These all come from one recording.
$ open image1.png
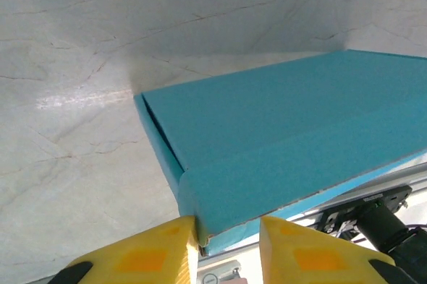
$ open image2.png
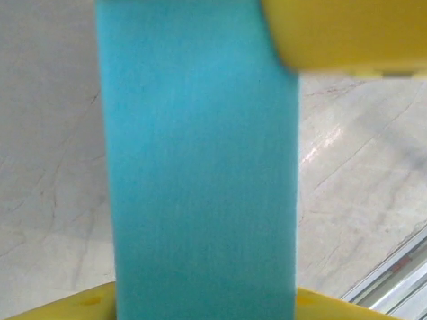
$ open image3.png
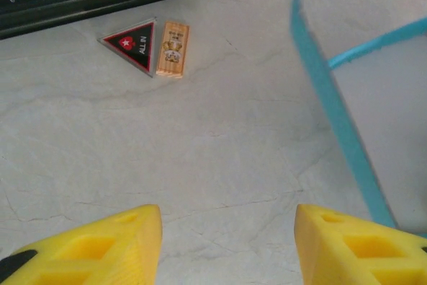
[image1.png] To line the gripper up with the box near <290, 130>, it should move 28mm to the right and 12mm up.
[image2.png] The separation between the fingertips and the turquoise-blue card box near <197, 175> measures 49mm.
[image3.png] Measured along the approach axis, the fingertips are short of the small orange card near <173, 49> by 245mm.
